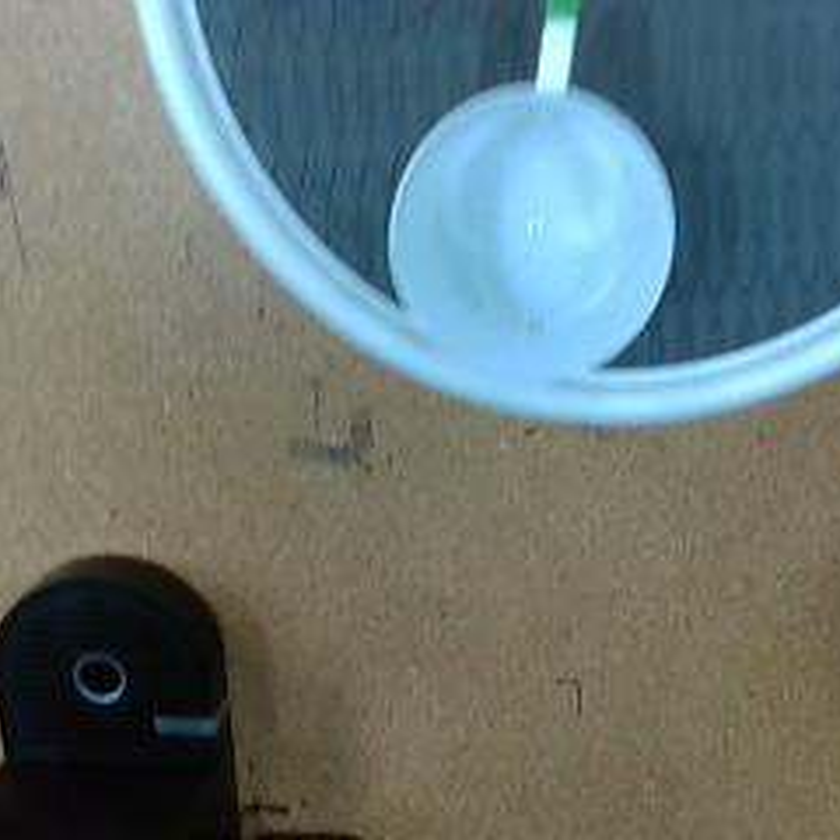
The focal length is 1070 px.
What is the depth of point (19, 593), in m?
0.597
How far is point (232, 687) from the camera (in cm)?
60.9
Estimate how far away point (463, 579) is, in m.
0.584
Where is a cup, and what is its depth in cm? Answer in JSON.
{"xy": [537, 218], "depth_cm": 33.8}
